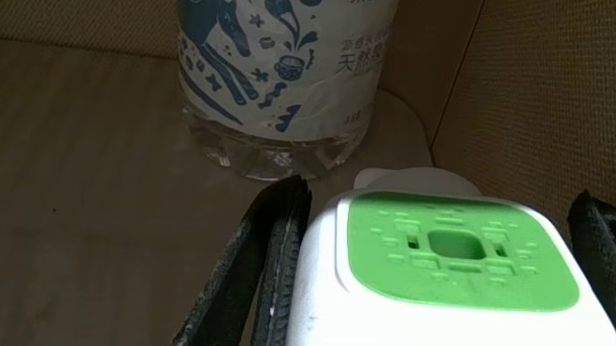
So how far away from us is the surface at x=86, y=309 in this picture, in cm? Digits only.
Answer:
17.3
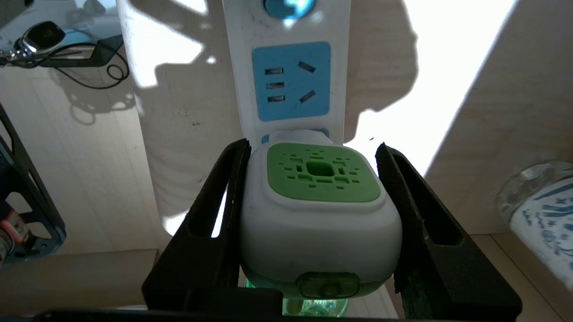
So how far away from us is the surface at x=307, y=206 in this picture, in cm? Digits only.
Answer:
7.6
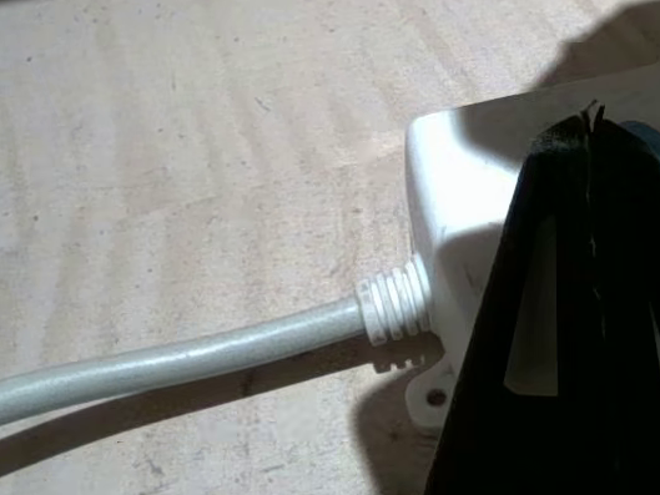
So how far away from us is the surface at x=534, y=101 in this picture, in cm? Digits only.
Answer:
12.9
